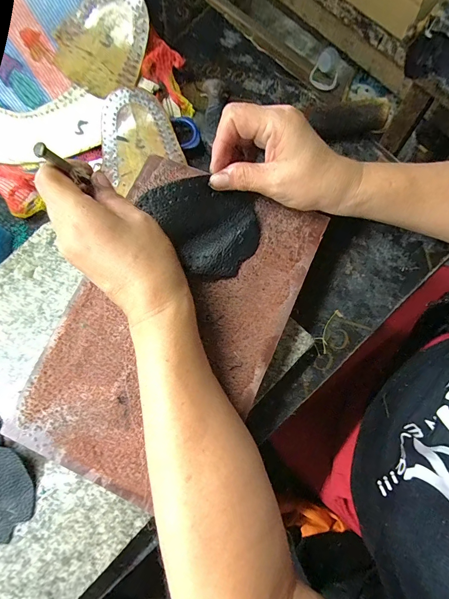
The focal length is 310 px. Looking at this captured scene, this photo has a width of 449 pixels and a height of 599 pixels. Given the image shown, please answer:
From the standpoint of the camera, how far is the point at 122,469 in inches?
9.35

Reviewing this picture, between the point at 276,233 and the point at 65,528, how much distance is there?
30.9 cm

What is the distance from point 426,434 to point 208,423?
195mm

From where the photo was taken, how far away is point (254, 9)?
1.37m

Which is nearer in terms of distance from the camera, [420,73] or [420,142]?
[420,73]

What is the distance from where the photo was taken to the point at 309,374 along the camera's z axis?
0.28m

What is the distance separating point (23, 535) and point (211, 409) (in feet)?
0.69

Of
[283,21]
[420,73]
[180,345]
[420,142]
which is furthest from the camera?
[283,21]

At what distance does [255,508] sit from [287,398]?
0.11 meters

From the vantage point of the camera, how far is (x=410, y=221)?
0.873 feet

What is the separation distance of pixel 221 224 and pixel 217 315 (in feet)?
0.26

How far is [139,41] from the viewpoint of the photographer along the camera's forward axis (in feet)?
1.13

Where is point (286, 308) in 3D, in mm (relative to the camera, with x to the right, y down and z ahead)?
(53, 9, 256)

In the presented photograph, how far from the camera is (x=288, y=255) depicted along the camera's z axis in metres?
0.27

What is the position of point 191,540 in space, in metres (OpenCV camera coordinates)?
(-0.019, 0.140, 0.168)

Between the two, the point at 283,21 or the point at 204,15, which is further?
the point at 283,21

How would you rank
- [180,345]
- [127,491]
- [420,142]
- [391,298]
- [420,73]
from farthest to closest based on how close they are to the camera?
[420,142]
[420,73]
[391,298]
[127,491]
[180,345]

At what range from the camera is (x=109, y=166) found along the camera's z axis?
342 millimetres

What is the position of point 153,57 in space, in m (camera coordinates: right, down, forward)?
(-0.071, -0.247, 0.347)

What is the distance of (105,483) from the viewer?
0.24 meters

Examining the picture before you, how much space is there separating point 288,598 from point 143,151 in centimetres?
39.4

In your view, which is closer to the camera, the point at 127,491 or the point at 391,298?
the point at 127,491

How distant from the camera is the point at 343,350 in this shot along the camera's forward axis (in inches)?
10.97
